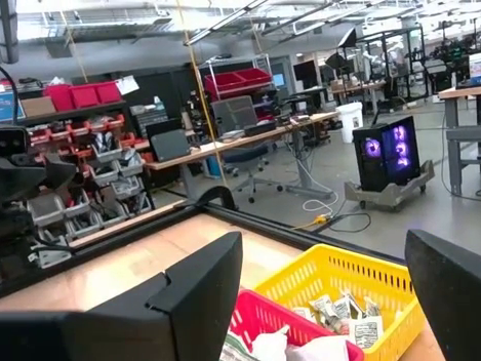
(1) How far are the tips of the gripper jaws from the packets located at [343, 313], in m? Reply in plain English.
Solution: The distance separating the packets located at [343, 313] from the fingertips is 0.265 metres.
(2) What forward advance puts the fingertips level with the yellow bin located at [320, 287], in m? Reply in plain English.
Solution: Along the gripper's pointing direction, the yellow bin located at [320, 287] lies ahead of the fingertips by 0.236 metres.
